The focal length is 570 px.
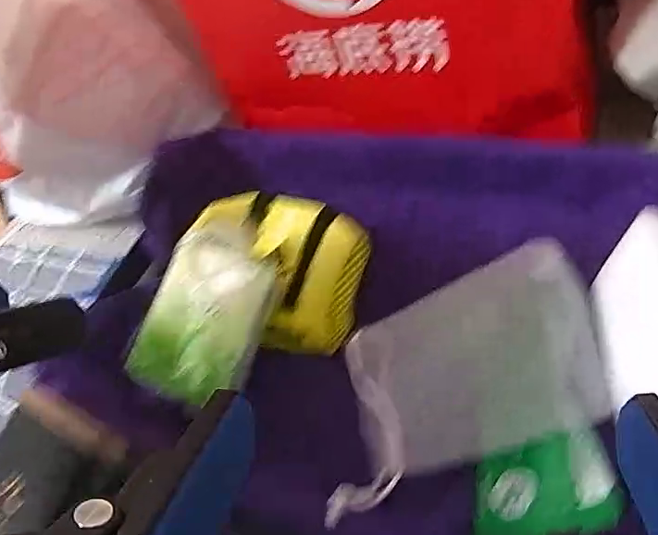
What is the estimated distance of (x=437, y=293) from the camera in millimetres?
264

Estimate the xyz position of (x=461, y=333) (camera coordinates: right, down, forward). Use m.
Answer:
(0.058, 0.029, 0.245)

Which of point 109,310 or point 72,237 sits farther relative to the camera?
point 72,237

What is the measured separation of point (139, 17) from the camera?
36.4 cm

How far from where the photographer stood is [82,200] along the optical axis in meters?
0.388

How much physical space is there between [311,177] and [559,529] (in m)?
0.249

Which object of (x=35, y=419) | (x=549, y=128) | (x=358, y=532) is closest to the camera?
(x=358, y=532)

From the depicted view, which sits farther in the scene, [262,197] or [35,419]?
[262,197]

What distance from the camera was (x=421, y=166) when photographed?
0.313 meters

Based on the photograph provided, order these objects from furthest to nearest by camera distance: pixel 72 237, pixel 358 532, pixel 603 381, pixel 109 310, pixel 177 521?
pixel 72 237 > pixel 109 310 > pixel 603 381 > pixel 358 532 > pixel 177 521

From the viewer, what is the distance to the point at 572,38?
9.40 inches

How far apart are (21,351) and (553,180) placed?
252mm

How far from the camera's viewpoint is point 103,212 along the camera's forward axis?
1.294 ft

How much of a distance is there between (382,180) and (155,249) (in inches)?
5.60

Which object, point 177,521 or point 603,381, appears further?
point 603,381

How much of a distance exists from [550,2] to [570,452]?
0.647 ft

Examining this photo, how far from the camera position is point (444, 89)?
0.941 ft

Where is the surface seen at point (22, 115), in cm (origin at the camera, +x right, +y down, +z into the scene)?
(-19.6, -9.1, 31.2)

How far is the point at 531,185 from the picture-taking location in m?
0.282

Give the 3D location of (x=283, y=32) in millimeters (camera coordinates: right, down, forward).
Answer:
(-29, -130, 301)

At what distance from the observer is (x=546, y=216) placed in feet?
0.908

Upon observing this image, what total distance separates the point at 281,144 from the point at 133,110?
0.347 feet

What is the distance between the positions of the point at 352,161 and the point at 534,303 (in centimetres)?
14.6
